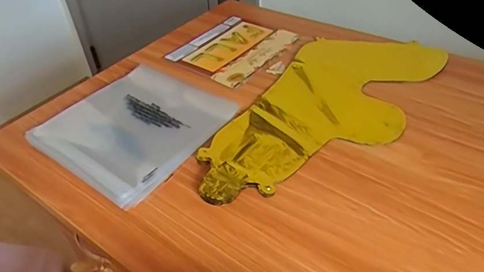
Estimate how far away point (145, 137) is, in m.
0.534
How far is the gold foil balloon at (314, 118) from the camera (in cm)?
53.7
